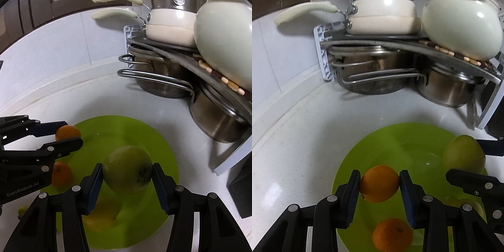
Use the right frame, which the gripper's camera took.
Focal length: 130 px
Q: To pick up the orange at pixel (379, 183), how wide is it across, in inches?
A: Around 1.4 inches, I'd say.
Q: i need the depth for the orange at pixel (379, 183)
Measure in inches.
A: The camera is 4.1 inches from the orange at pixel (379, 183).
